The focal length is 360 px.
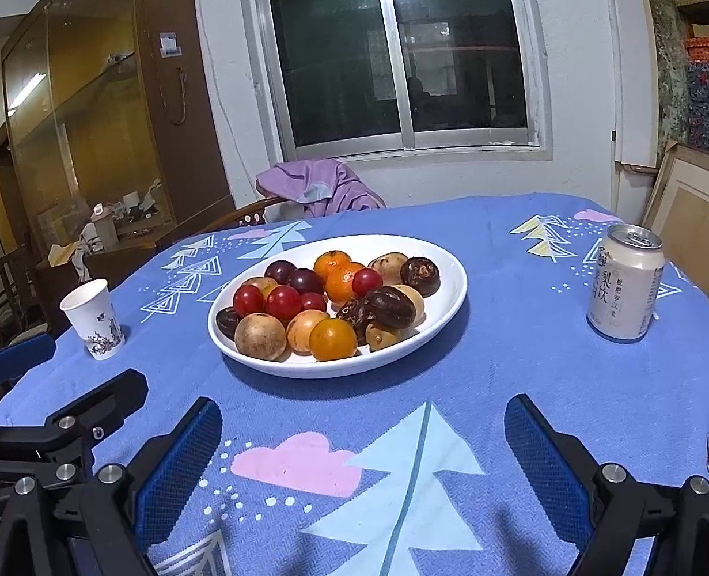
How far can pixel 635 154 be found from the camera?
1031 mm

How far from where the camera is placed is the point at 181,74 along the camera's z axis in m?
1.102

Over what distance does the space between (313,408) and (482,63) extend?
4.848ft

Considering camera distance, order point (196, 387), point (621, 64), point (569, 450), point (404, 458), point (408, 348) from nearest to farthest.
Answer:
point (569, 450) < point (404, 458) < point (408, 348) < point (196, 387) < point (621, 64)

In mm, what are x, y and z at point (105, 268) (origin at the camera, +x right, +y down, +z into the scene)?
(-991, -87, 1160)

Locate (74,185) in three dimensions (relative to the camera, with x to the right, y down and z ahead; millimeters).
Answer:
(-1345, -503, 1253)

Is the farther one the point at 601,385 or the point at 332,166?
the point at 332,166

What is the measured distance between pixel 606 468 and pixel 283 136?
1654mm

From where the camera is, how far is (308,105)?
1.442 metres

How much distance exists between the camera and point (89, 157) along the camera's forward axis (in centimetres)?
115.6

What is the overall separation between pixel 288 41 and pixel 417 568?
5.711ft

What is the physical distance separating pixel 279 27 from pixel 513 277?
1.565 meters

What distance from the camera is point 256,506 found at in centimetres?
18.6

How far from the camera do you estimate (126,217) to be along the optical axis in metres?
1.374

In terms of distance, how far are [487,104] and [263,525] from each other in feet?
5.054

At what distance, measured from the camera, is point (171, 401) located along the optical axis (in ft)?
0.924

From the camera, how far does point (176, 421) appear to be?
0.258 meters

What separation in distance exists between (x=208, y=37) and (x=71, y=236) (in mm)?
1201

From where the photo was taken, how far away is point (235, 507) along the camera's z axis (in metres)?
0.185

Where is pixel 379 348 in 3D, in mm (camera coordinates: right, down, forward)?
(19, 47, 270)

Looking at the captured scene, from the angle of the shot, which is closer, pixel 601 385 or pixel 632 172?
pixel 601 385

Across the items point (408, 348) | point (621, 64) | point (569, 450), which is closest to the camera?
point (569, 450)
